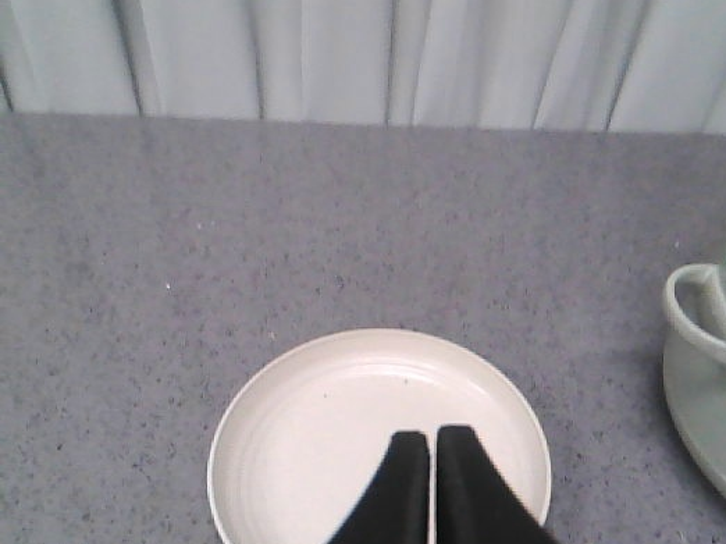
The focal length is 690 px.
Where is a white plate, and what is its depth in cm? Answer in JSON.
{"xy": [301, 438], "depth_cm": 42.0}
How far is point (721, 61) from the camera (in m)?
0.701
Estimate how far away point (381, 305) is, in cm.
52.5
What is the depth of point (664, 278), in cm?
57.5
